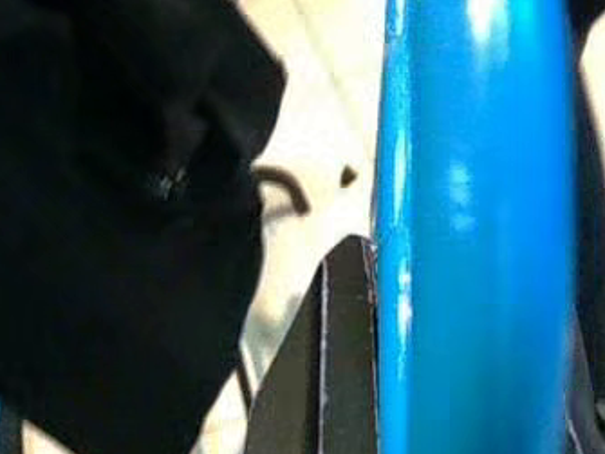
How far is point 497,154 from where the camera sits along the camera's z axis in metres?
0.048

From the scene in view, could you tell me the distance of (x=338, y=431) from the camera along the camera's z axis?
0.071m

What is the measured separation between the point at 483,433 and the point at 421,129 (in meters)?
0.021

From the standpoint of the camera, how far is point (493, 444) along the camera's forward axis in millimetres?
50

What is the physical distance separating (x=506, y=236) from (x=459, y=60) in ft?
0.043

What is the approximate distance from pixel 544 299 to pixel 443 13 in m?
0.022

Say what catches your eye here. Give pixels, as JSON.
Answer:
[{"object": "blue hanger", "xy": [470, 178]}]

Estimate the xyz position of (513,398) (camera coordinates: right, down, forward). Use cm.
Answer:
(1.4, 1.1, 4.9)

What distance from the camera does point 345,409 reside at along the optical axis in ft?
0.237

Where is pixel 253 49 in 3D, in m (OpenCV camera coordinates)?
(-0.042, -0.151, 0.620)

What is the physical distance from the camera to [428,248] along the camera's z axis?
5.1cm

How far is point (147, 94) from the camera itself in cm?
49.4

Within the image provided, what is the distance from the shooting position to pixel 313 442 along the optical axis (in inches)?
2.79

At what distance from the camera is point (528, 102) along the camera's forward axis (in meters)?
0.049
